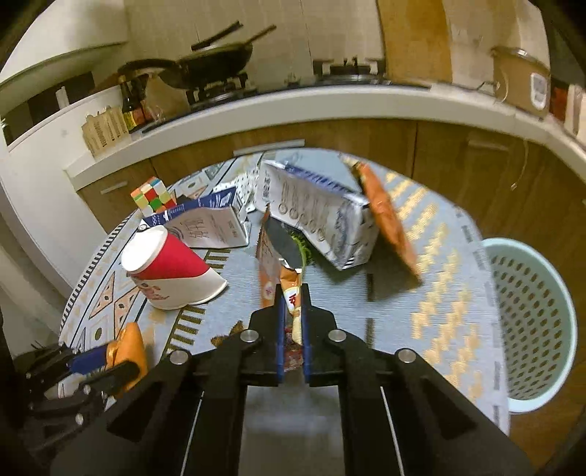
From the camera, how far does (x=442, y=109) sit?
30.4 centimetres

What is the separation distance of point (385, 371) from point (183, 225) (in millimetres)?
232

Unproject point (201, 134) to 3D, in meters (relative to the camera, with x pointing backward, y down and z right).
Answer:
(-0.390, -0.205, -0.179)

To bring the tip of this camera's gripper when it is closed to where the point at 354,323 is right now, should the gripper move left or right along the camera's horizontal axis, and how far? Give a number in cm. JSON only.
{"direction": "right", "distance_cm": 4.5}

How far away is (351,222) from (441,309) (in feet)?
0.339

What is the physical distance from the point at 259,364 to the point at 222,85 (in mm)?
753

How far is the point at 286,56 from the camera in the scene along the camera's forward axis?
2.245ft

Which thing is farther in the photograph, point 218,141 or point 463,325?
point 218,141

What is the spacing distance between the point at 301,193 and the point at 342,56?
85.3 cm

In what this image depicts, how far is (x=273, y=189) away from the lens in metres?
0.223

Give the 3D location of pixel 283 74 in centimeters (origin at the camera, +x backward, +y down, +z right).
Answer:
(-74.2, -66.8, -3.6)

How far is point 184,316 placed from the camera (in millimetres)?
188

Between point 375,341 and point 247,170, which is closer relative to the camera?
point 375,341

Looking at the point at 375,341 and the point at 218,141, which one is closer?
the point at 375,341

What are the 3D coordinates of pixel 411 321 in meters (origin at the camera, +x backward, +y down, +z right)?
(-0.144, 0.063, 0.089)

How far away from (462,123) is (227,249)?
482mm

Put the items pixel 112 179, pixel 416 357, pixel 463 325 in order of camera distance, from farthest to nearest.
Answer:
pixel 112 179, pixel 463 325, pixel 416 357

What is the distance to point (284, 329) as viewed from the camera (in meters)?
0.083

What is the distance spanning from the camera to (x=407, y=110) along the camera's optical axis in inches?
12.72

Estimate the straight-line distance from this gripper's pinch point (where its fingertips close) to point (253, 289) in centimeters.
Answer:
7.8

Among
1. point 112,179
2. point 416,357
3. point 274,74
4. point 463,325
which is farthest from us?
point 274,74

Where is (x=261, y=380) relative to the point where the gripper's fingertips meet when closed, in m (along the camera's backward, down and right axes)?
(0.067, 0.010, -0.011)

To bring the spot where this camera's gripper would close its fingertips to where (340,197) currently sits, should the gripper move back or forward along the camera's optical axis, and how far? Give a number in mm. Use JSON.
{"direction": "forward", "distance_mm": 27}

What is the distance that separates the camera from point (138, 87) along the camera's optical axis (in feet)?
2.047

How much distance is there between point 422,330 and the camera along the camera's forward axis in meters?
0.137

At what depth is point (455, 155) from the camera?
37.5 centimetres

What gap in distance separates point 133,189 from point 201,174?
10.27 inches
